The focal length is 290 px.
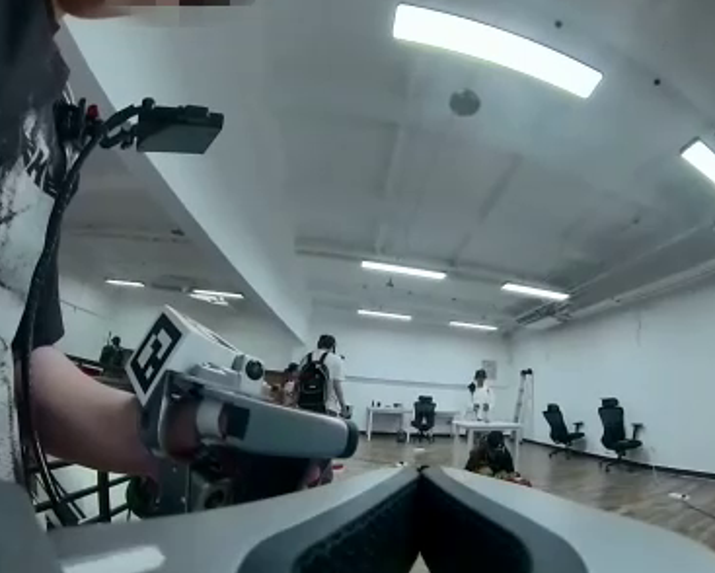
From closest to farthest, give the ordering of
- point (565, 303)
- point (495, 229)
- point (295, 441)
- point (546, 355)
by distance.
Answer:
1. point (295, 441)
2. point (495, 229)
3. point (565, 303)
4. point (546, 355)

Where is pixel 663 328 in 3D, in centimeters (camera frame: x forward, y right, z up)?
(286.0, 436.9, -46.0)

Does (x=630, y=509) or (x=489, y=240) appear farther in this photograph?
(x=489, y=240)

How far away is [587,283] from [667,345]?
1584mm

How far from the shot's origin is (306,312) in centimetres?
661.4

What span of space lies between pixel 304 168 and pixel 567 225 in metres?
3.70

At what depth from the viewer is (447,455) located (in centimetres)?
466.7

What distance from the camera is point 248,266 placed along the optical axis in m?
3.32

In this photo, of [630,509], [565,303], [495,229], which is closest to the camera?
[630,509]

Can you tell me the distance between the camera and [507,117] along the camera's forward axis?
2552 mm

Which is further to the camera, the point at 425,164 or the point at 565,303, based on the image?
the point at 565,303

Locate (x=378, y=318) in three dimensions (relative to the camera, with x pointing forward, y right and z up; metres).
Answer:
(6.817, 0.480, -0.733)

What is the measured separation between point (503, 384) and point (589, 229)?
13.736ft

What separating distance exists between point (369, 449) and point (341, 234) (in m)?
3.81

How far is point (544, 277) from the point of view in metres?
4.95

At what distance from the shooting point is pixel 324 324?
6.77m

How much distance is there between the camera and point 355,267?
18.633ft

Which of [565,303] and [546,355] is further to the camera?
[546,355]

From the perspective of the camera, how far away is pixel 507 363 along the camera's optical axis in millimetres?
6293

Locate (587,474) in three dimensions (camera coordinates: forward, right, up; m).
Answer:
(2.778, 3.090, -2.570)

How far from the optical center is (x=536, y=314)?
5.27 meters

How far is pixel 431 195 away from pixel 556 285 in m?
3.41

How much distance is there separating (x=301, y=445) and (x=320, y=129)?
3.55 metres
